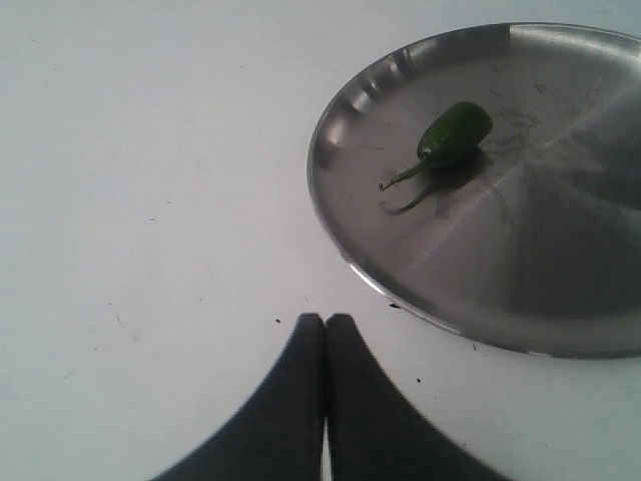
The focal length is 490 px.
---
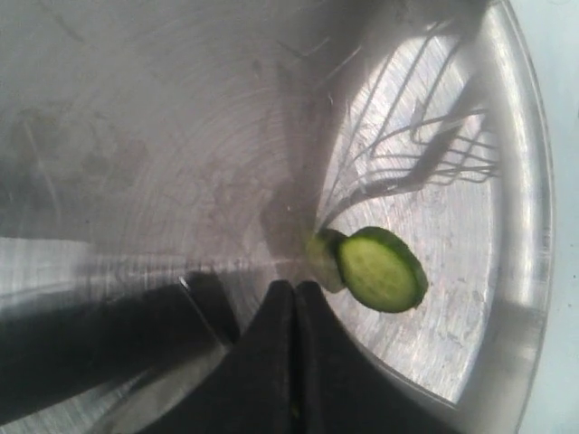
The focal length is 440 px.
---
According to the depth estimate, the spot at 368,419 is 0.062 metres from the camera.
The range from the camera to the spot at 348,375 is 0.074 metres.
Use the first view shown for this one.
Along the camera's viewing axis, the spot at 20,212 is 0.326 metres out.
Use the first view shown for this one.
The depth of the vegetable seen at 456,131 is 0.287 metres.
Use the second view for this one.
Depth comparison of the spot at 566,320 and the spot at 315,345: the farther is the spot at 566,320.
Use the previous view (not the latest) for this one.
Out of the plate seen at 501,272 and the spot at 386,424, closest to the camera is the spot at 386,424.
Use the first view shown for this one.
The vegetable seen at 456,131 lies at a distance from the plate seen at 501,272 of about 0.088 metres.
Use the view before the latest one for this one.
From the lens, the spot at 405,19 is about 0.418 metres away.
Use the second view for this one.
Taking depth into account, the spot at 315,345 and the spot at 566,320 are 0.208 metres apart.
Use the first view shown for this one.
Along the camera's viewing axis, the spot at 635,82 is 0.322 metres out.
